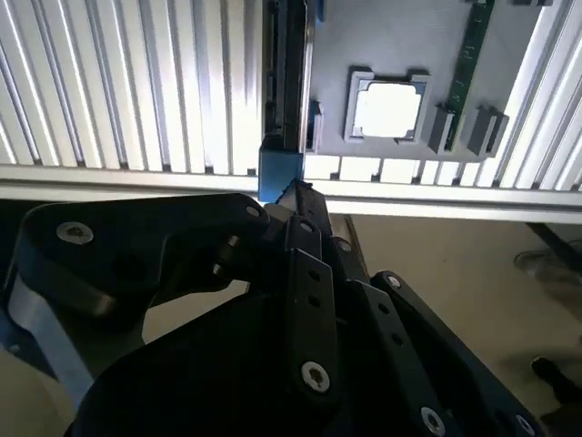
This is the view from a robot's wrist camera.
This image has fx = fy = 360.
Q: Which is further into the scene, the point at 41,239 or the point at 185,206?
[A] the point at 185,206 [B] the point at 41,239
A: [A] the point at 185,206
Q: depth check: the point at 285,386 vs the point at 496,253, which is farther
[A] the point at 496,253 [B] the point at 285,386
A: [A] the point at 496,253
Q: is the point at 75,288 closer than 1.8 inches to the camera
[A] Yes [B] No
A: [B] No
